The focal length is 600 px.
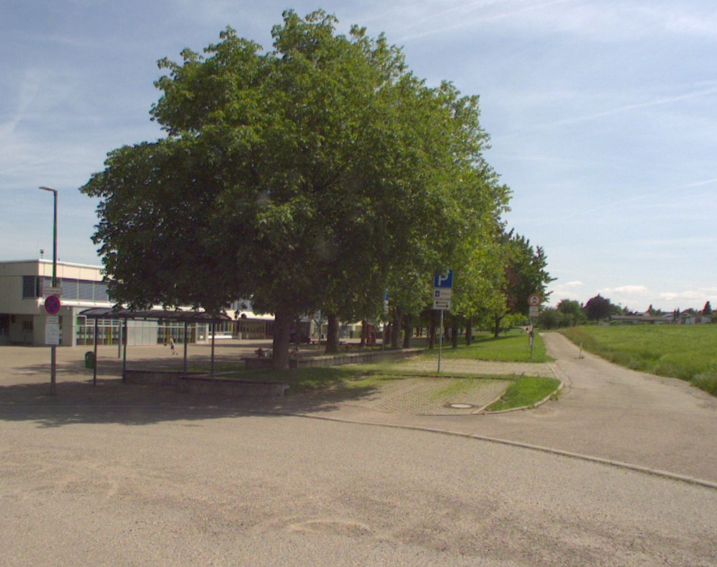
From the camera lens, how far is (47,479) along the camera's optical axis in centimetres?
658

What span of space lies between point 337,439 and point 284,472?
8.42 ft

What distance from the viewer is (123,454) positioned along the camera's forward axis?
8.28 metres

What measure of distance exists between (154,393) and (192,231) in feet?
16.9

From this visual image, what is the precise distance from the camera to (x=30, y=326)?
57.2 meters

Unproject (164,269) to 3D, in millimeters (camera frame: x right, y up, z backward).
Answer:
(-5480, 406, -16174)

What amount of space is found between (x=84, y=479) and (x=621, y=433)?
8108 mm

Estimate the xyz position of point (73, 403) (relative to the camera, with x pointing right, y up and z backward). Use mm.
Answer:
(-7761, -3159, -15055)

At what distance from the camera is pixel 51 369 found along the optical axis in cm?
2604

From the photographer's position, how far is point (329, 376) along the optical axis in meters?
18.7

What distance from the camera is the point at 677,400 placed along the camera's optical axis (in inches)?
598

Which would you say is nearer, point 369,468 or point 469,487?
point 469,487

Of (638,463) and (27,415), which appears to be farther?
(27,415)

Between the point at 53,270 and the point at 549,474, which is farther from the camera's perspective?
the point at 53,270

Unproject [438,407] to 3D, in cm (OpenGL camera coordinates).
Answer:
(169, -280, -1387)

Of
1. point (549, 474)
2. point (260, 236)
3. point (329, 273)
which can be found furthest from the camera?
point (329, 273)

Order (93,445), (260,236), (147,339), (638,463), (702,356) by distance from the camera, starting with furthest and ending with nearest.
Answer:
1. (147,339)
2. (702,356)
3. (260,236)
4. (93,445)
5. (638,463)

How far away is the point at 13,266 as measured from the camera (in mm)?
54288

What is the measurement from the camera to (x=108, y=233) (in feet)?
59.0

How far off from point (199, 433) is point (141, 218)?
7.23 metres

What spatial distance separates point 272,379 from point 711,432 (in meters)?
10.5

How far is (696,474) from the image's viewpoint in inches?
284

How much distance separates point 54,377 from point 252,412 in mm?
13779
